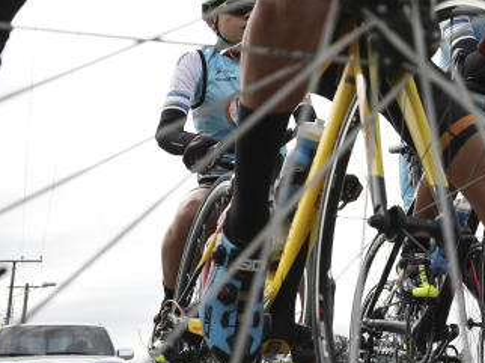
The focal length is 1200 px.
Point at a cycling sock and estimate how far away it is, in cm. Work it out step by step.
Position in the image: (255, 172)
Edge pixels: (240, 244), (267, 112)
Size in the image = √((267 - 240)² + (244 - 112)²) = 135 px
True size ≈ 23.0 cm
Distance = focal length · true size / size in the image = 1200 · 23.0 / 135 = 204.4 cm
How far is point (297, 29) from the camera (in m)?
1.894
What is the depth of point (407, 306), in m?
2.461
